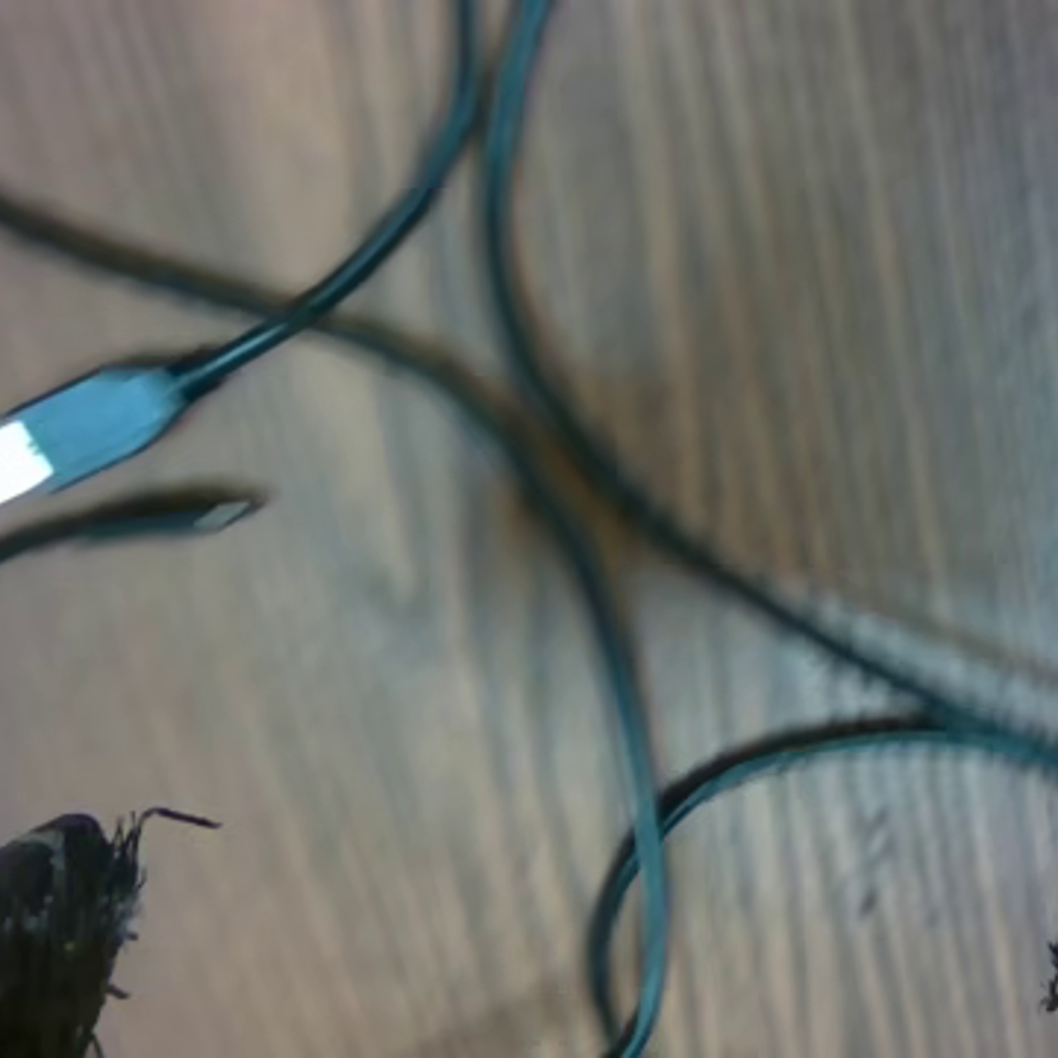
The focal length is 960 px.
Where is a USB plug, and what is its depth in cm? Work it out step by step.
Position in the image: (104, 415)
Edges: (46, 398), (83, 478)
Span in the image = √((83 - 46)² + (478 - 398)²) = 88 px
Real span ≈ 1.6 cm
Distance from the camera = focal length · real span / span in the image = 960 · 1.6 / 88 = 17.5 cm
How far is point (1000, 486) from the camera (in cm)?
15.9
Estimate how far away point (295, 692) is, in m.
0.190
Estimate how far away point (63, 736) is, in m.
0.201
